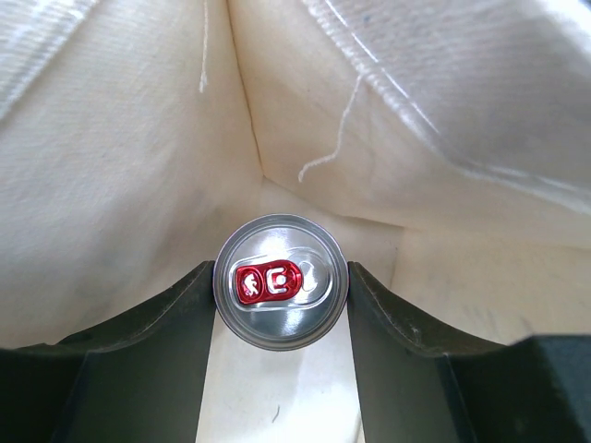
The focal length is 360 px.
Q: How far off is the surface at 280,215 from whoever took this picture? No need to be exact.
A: 6 in
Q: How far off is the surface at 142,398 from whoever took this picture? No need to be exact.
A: 3 in
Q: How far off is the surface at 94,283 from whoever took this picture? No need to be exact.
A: 4 in
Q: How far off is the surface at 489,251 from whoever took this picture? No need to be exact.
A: 7 in
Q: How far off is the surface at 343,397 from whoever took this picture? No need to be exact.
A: 10 in
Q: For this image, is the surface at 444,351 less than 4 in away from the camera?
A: Yes
